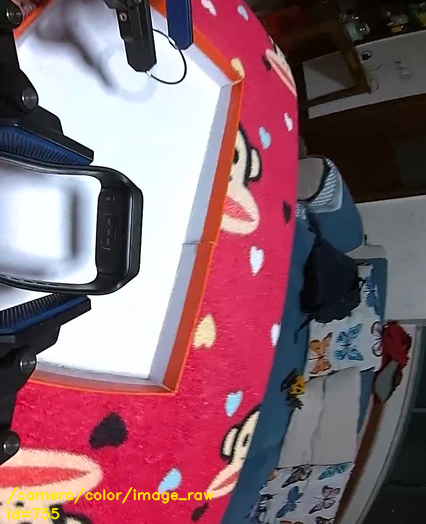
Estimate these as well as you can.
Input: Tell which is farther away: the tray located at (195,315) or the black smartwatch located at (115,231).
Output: the tray
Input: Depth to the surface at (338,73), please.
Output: 2.15 m
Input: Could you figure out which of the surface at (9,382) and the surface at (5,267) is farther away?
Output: the surface at (5,267)
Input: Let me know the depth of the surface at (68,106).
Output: 0.15 m
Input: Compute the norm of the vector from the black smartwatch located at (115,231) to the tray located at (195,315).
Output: 0.10 m
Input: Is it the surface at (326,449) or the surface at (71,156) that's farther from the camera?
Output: the surface at (326,449)
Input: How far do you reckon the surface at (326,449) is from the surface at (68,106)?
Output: 1.78 m
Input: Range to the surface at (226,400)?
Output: 0.29 m
